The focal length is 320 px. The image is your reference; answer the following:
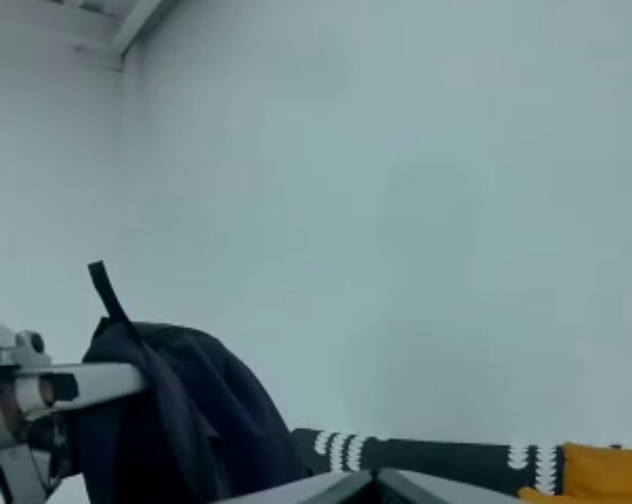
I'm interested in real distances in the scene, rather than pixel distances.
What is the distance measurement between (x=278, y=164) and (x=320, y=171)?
0.161 metres

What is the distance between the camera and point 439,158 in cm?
77.4

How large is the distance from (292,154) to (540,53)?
74.1 cm

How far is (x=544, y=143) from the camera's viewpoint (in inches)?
24.54

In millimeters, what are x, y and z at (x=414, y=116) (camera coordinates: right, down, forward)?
(248, -369, 813)

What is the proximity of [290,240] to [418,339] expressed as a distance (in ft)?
1.637

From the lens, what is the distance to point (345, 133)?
3.042 feet

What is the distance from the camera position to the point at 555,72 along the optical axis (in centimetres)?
59.3

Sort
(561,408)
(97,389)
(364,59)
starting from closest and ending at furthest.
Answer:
1. (97,389)
2. (561,408)
3. (364,59)

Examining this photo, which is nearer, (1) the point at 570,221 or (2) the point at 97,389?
(2) the point at 97,389

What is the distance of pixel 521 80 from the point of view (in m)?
0.646

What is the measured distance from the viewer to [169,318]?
1.340 m

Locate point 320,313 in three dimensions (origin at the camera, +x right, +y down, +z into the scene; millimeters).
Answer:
(10, 189, 972)

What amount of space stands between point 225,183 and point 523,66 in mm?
986

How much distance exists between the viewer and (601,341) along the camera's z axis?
54.6cm

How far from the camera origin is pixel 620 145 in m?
0.514

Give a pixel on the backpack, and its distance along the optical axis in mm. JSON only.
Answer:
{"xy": [166, 410], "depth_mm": 203}

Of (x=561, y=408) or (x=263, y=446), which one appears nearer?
(x=263, y=446)
